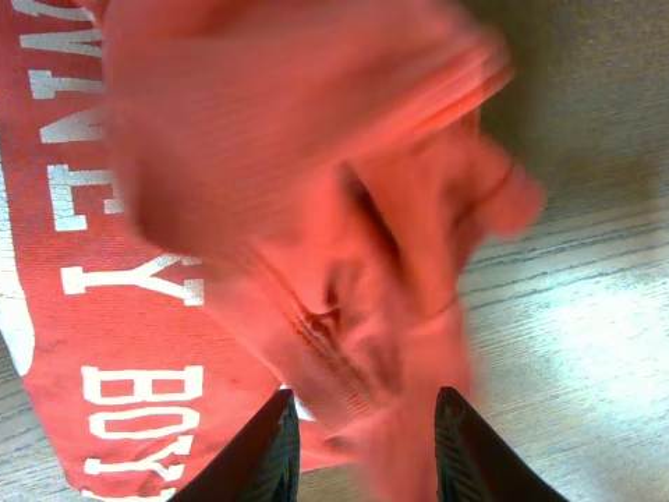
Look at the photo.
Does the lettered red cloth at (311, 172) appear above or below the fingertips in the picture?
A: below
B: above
B
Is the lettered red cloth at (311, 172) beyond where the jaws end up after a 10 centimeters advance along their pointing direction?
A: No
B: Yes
A
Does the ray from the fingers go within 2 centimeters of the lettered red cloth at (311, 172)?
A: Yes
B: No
B
